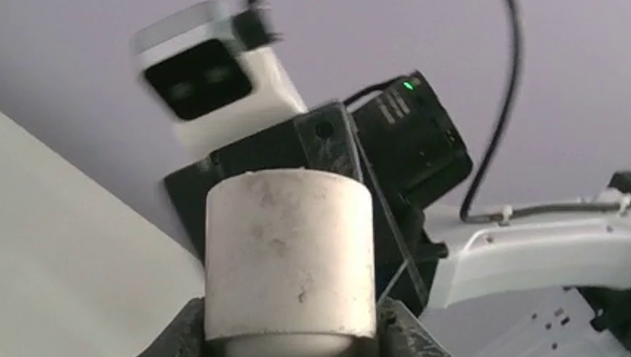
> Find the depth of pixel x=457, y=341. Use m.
About 0.893 metres
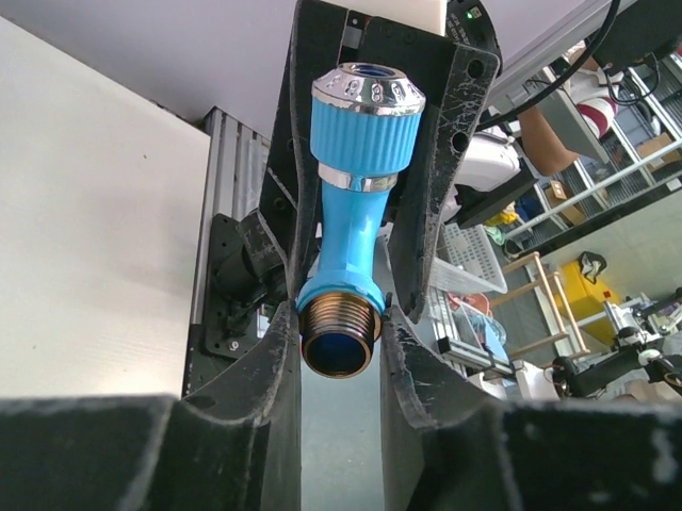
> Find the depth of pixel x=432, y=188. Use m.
About 0.187 metres
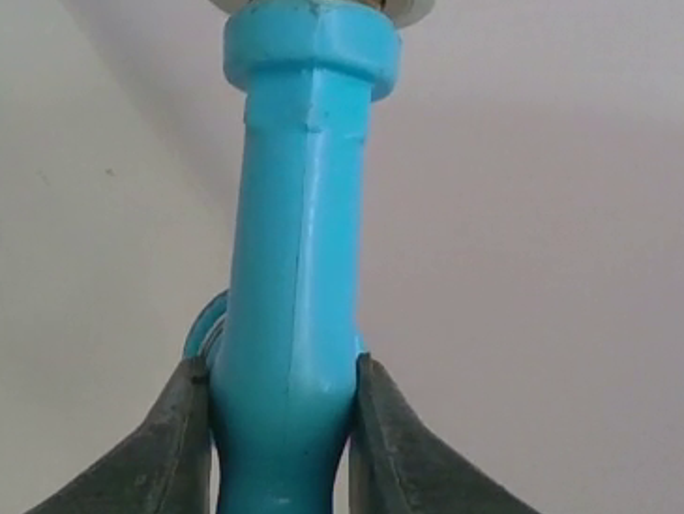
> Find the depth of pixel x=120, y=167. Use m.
About 0.624 metres
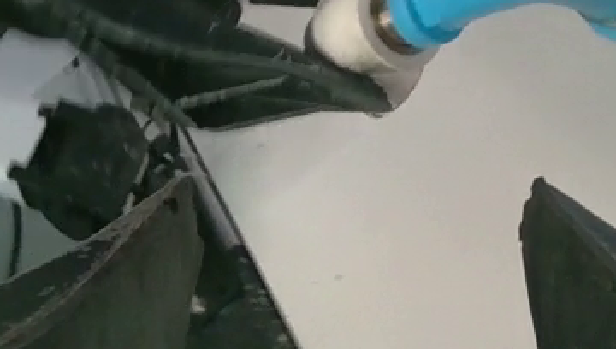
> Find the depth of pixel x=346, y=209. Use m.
About 0.551 metres
